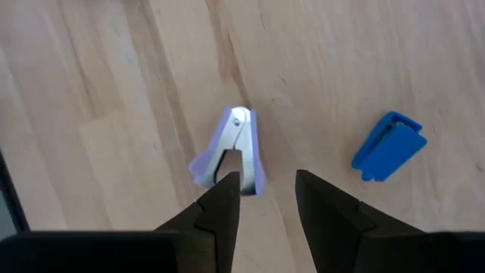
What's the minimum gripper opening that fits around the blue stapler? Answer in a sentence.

The width of the blue stapler is 2.5 cm.

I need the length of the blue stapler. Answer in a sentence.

The actual length of the blue stapler is close to 3.8 cm.

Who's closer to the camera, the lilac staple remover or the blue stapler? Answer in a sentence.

Between the lilac staple remover and the blue stapler, the lens is nearest to the blue stapler.

